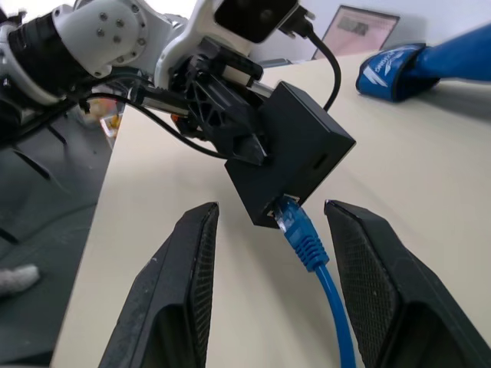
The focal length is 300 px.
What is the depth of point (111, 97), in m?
0.24
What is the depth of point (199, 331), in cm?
6.6
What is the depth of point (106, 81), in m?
0.24
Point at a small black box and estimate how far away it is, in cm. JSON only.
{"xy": [308, 145], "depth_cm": 12.1}
